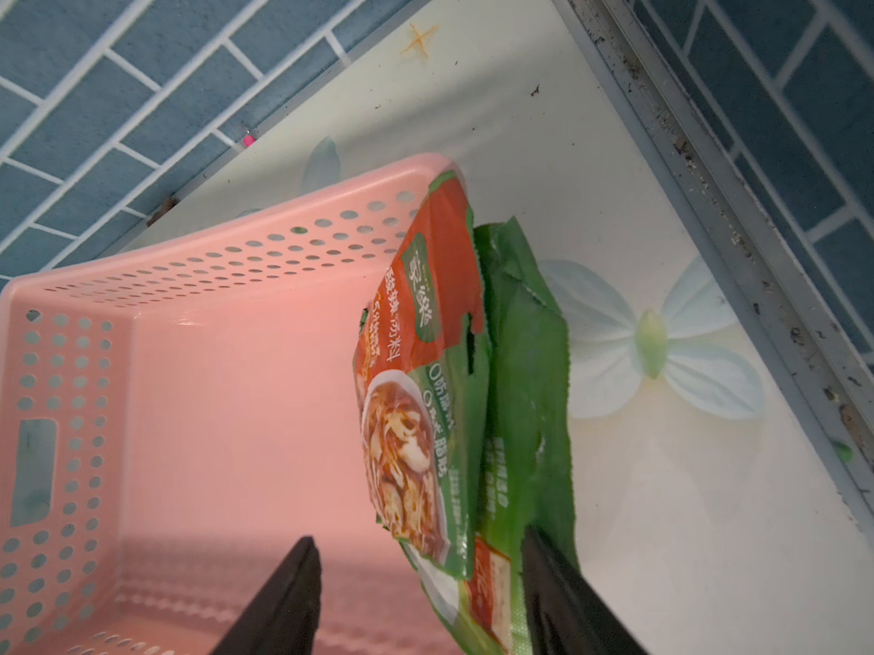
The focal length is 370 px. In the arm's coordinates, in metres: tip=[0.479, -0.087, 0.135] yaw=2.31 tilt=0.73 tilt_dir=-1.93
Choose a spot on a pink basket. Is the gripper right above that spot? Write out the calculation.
Pink basket: at (224, 396)
Where the gripper would land: (497, 473)
Error right in the image ≈ -0.205 m
Error up in the image ≈ 0.041 m
Image right, in the arm's axes = (cos(yaw), sin(yaw)) = (cos(2.31), sin(2.31)) = (-0.674, 0.739)
Image up, in the arm's axes = (-sin(yaw), cos(yaw)) = (-0.739, -0.674)
Move = error right × image right + error up × image up = -0.205 × (-0.674, 0.739) + 0.041 × (-0.739, -0.674) = (0.108, -0.179) m
Target = tip + move = (0.479, -0.087) + (0.108, -0.179) = (0.587, -0.266) m
Length of the move = √(0.108² + (-0.179)²) = 0.209 m
Lined up (within 0.02 m)? 0.209 ≥ 0.02, so no
